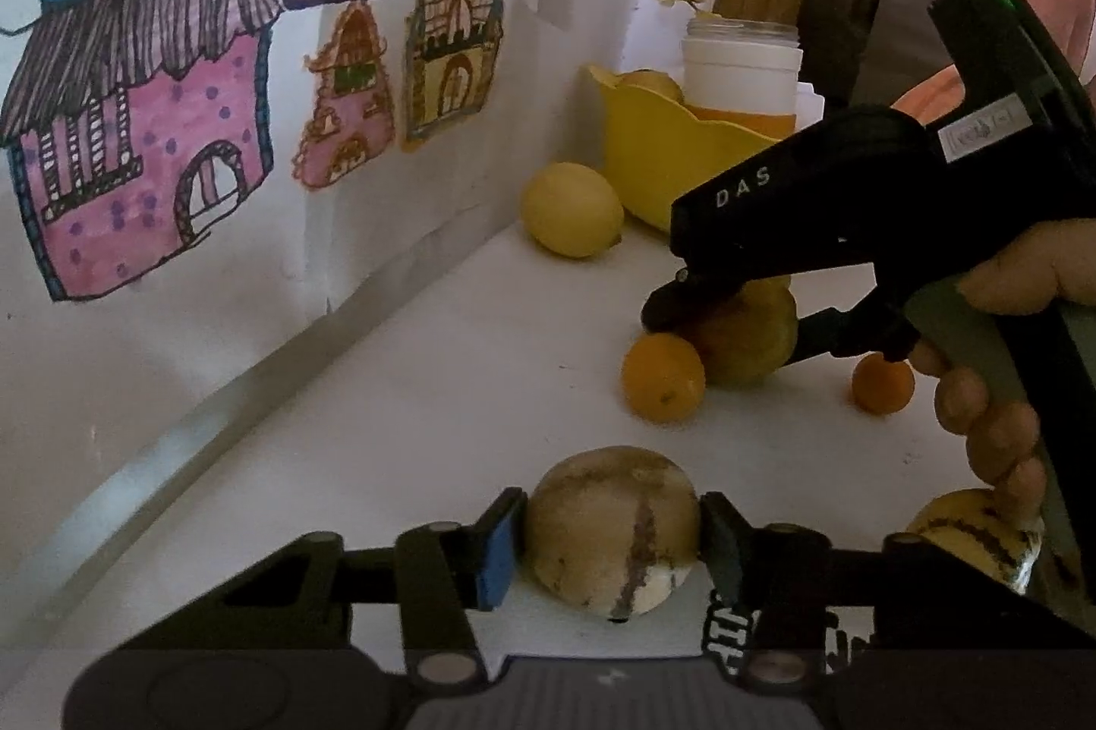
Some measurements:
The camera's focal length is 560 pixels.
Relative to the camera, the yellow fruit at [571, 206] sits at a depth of 30cm.
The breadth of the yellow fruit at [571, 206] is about 6cm.
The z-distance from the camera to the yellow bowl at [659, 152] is 33cm.
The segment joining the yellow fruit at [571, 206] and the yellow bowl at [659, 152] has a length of 7cm.
